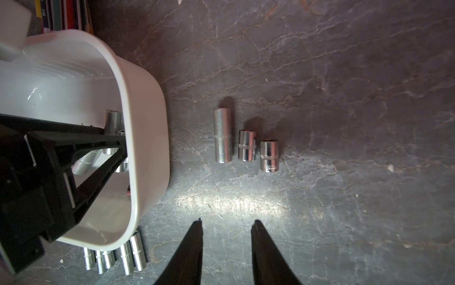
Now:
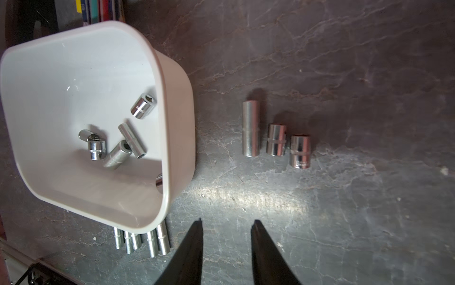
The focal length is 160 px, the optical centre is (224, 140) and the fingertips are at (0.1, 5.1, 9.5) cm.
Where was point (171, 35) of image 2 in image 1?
[142, 44]
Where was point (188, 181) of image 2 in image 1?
[163, 191]
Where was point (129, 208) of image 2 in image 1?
[97, 225]
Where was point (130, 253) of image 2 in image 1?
[103, 273]
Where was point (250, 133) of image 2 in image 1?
[222, 139]
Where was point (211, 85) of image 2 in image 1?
[183, 93]
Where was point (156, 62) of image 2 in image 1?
[120, 70]
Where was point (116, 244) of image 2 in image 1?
[87, 265]
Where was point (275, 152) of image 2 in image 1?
[246, 157]
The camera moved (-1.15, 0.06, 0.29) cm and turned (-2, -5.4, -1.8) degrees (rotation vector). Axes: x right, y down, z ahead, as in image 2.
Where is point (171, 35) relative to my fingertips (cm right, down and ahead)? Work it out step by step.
In image 1: (142, 44)
Lens distortion: small
Corrected for the turn = (142, 44) rotated by (2, 5.4, 1.8) degrees = (162, 38)
Parallax in x = 162 − 171 = -9 px, too small to triangulate
Depth ≈ 17.3 cm
Right of the camera ≈ -5.8 cm
Down from the camera ≈ -10.5 cm
From the fingertips = (right, down, depth) − fingertips = (-5.8, -10.5, 17.3) − (0.1, 5.1, 9.5) = (-5.9, -15.6, 7.8) cm
Between the fingers? no
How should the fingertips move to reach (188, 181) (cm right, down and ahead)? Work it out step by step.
In image 1: (163, 191)
Lens distortion: small
Corrected for the turn = (163, 191) rotated by (2, 5.4, 1.8) degrees = (179, 182)
Parallax in x = 179 − 188 = -9 px, too small to triangulate
Depth ≈ 17.3 cm
Right of the camera ≈ -3.9 cm
Down from the camera ≈ 4.1 cm
From the fingertips = (right, down, depth) − fingertips = (-3.9, 4.1, 17.3) − (0.1, 5.1, 9.5) = (-4.0, -1.0, 7.8) cm
Between the fingers? no
